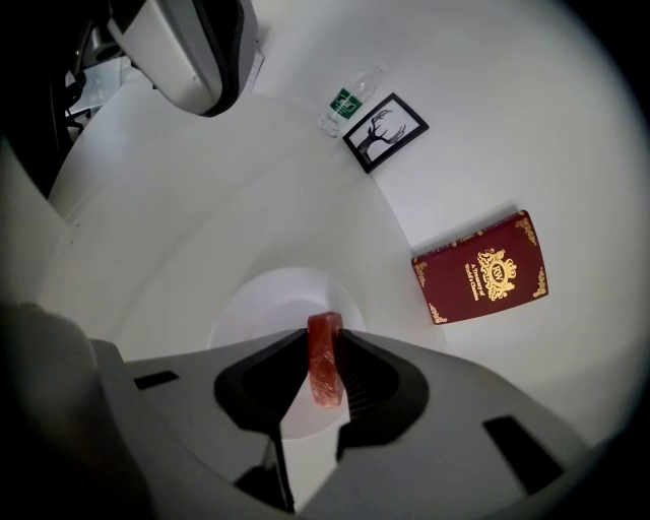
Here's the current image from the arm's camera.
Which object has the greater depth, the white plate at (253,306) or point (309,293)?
point (309,293)

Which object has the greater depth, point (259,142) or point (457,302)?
point (457,302)

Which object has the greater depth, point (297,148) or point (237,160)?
point (297,148)

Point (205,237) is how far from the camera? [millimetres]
115 millimeters

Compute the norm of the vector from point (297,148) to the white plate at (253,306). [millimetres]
271 millimeters

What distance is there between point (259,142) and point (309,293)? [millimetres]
239 millimeters

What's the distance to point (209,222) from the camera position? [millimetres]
121 millimeters

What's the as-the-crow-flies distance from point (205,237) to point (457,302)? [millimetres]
441 millimeters

